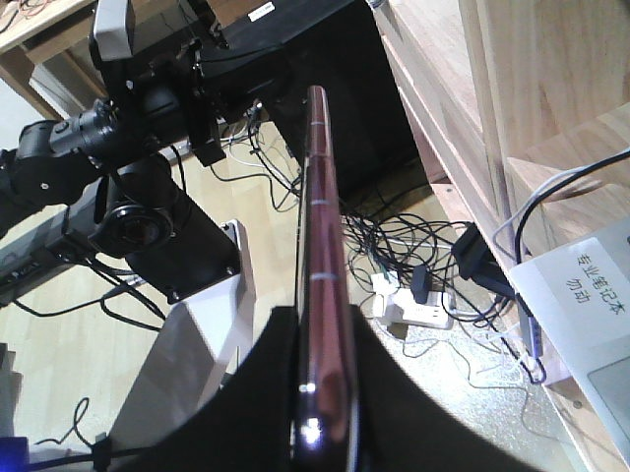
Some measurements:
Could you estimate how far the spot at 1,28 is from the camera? 1.6 m
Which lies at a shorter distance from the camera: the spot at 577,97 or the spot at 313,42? the spot at 577,97
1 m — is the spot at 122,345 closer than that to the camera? no
